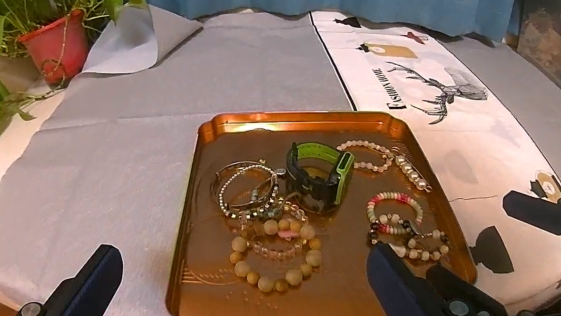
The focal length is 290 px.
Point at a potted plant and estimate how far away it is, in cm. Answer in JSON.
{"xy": [54, 3], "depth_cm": 42.9}
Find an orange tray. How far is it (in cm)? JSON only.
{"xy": [216, 307], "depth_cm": 20.7}
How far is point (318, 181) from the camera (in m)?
0.248
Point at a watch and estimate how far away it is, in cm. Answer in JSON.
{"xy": [329, 190], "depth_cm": 24.5}
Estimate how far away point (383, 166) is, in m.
0.291
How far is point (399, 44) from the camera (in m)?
0.545
